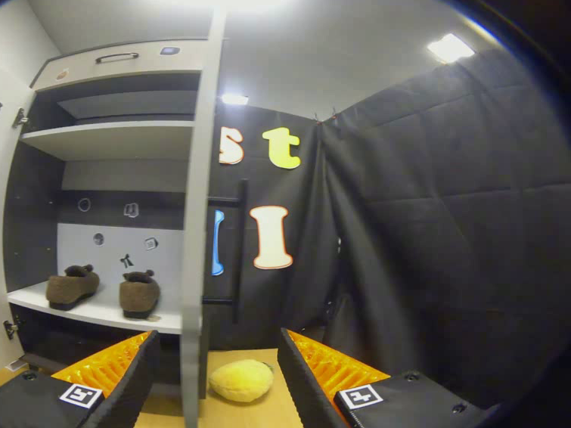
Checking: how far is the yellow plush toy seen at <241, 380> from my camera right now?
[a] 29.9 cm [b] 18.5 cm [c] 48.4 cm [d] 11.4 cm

[c]

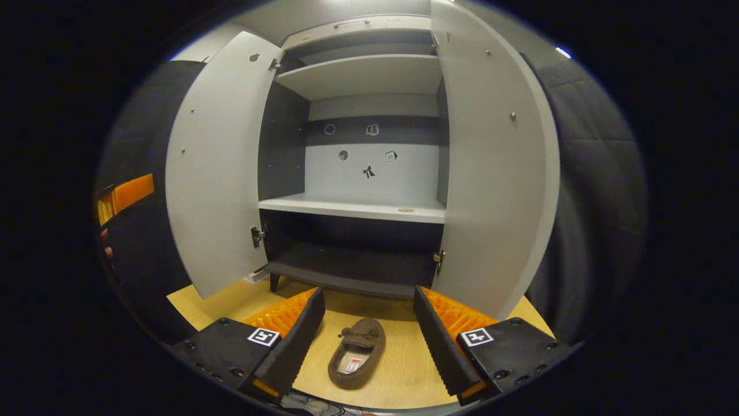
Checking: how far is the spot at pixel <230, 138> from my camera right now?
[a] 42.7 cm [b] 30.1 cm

[b]

